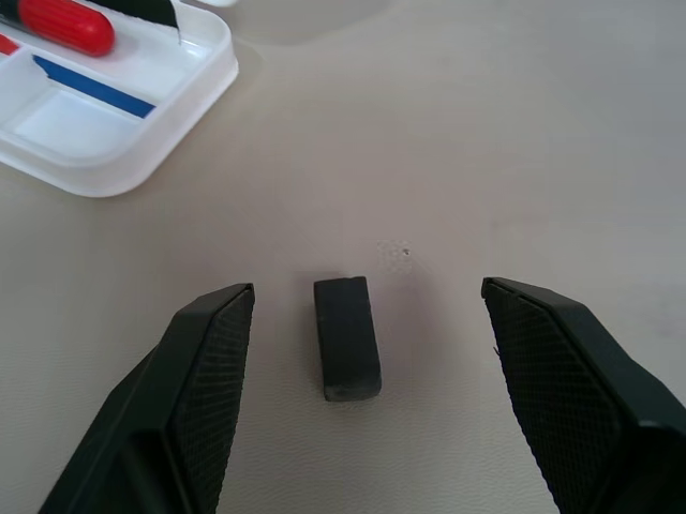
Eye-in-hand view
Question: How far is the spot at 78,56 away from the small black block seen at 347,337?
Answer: Estimated: 0.171 metres.

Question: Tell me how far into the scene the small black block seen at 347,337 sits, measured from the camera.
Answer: 0.117 metres from the camera.

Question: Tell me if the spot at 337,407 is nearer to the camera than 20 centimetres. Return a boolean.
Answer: True

